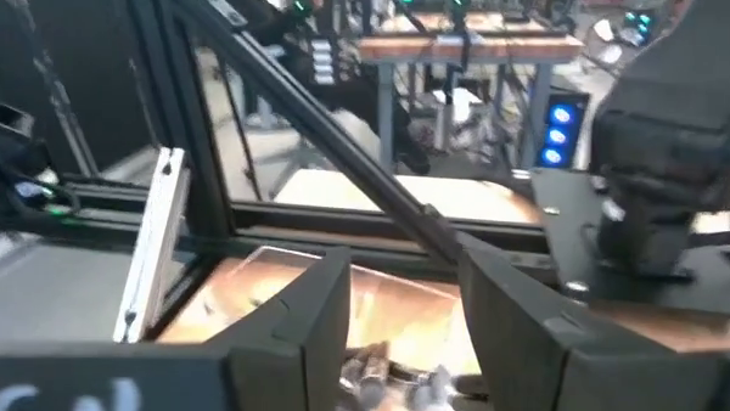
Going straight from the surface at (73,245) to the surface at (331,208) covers 23.9 cm.
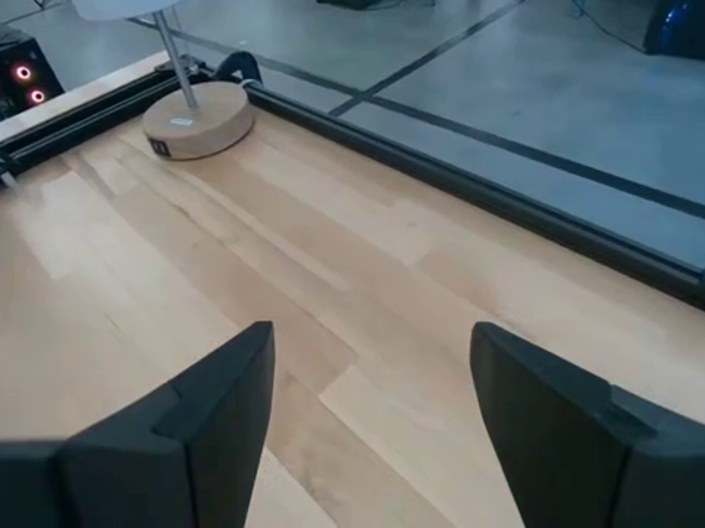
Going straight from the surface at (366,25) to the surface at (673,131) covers 188.8 cm.
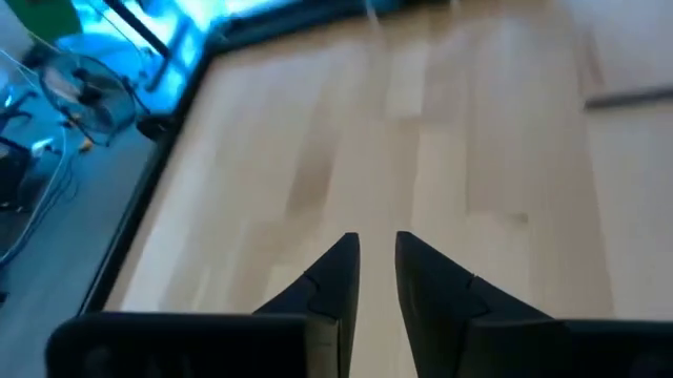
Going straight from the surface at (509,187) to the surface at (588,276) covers 8.7 cm.
